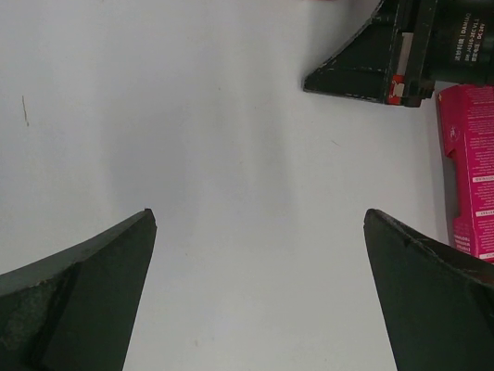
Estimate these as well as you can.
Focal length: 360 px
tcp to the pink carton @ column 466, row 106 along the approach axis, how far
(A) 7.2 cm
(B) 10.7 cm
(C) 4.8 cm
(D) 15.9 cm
(D) 15.9 cm
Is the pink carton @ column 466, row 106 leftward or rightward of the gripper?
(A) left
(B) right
(B) right
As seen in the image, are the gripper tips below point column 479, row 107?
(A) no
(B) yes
(B) yes
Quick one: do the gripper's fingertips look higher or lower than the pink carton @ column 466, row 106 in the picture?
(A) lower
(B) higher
(A) lower
